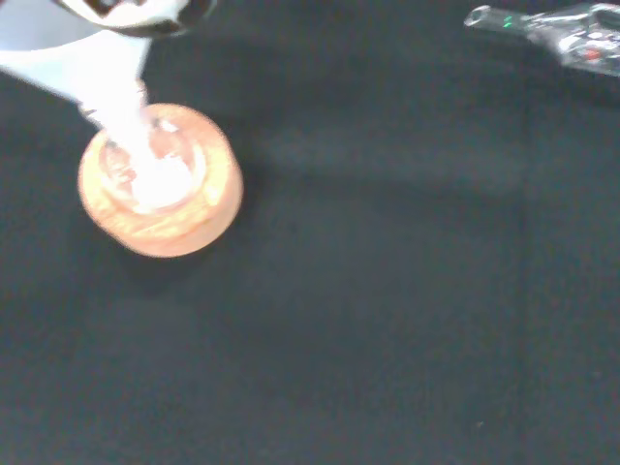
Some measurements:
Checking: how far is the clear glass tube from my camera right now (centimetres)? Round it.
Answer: 29 centimeters or so.
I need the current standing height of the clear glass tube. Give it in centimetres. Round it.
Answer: I'd say 10 centimeters.
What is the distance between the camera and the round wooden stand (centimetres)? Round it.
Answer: Depth: 30 centimeters.
